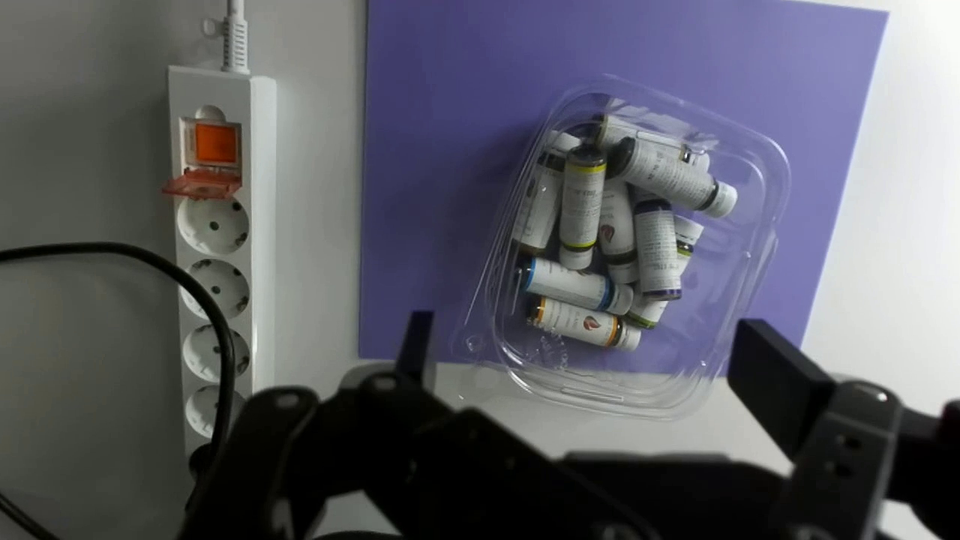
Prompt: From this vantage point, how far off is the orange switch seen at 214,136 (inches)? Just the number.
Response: 12.2

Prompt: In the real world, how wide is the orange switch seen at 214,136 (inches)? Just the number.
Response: 0.9

